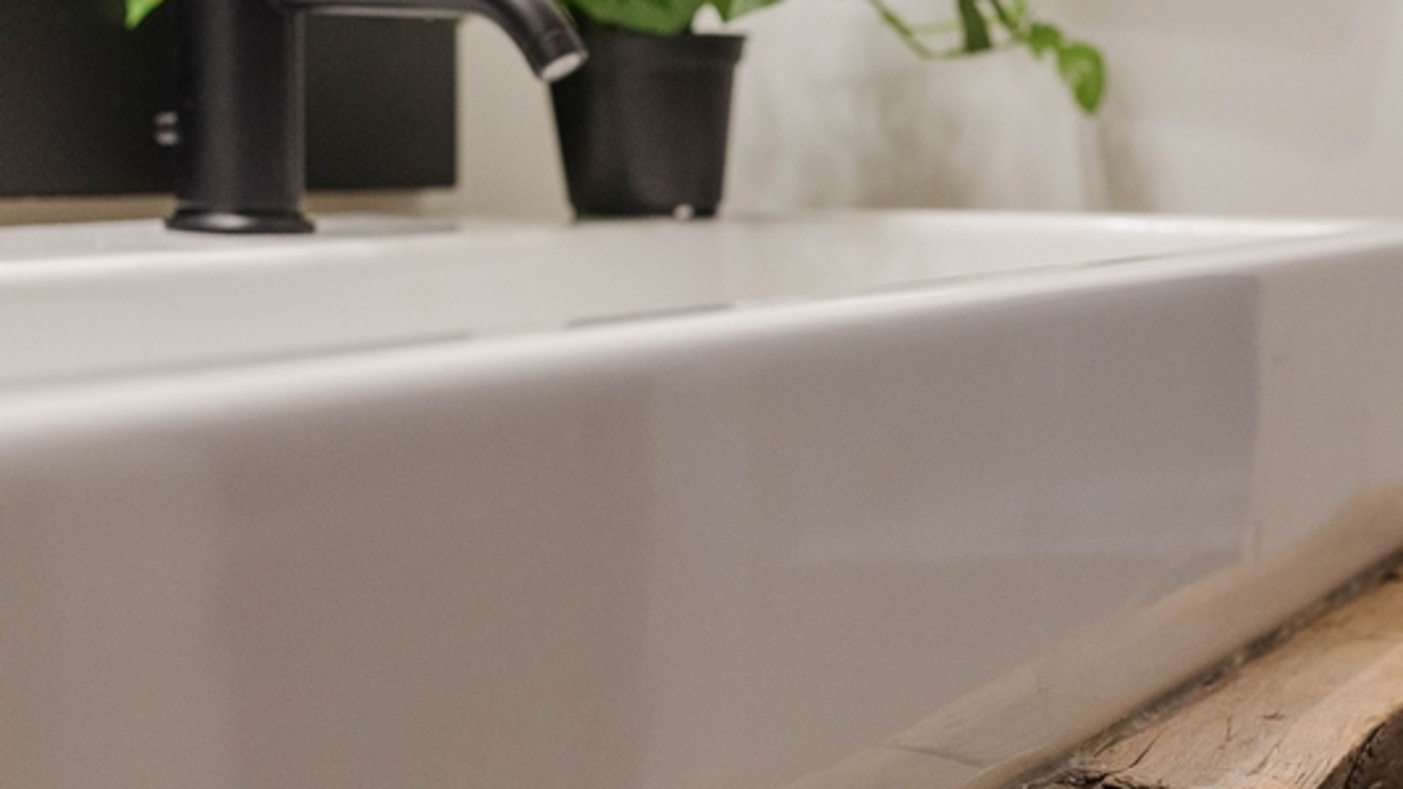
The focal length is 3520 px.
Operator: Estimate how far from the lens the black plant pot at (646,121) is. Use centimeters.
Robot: approx. 179.3 centimeters
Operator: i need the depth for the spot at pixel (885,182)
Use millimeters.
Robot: approx. 2035 millimeters
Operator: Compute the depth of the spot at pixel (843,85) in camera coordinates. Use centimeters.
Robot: approx. 202.9 centimeters
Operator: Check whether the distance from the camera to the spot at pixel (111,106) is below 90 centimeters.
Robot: no
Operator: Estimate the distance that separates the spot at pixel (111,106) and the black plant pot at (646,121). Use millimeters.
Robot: approx. 267 millimeters
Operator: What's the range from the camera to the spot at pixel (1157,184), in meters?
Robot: approx. 1.973 meters
